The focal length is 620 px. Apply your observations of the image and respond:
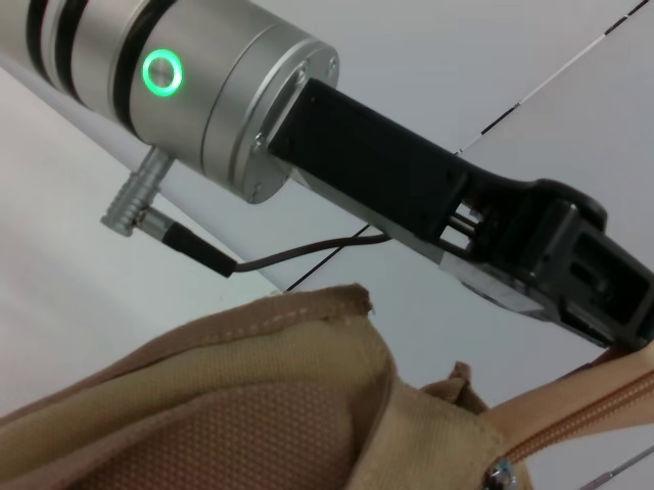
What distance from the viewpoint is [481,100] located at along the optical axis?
62.2 cm

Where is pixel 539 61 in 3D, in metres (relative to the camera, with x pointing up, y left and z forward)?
(0.178, -0.198, 0.603)

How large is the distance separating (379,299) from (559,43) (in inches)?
12.20

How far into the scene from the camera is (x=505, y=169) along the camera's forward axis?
0.612 metres

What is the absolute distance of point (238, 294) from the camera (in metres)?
0.707

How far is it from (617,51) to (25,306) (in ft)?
1.812

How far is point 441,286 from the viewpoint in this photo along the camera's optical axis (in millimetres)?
629

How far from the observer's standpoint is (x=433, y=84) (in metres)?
0.616

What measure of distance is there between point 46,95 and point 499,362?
51.6 centimetres

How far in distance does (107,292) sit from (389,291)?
0.287m

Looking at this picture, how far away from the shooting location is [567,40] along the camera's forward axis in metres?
0.594

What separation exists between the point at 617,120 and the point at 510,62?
115 millimetres

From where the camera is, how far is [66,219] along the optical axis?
54.5cm

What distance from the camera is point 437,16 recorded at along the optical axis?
1.925ft

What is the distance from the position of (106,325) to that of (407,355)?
0.953ft

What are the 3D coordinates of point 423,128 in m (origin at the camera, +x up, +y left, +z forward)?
(0.121, -0.092, 0.636)

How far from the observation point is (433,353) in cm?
61.1

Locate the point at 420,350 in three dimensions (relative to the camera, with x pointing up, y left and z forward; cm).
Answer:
(-10.5, -8.7, 62.0)
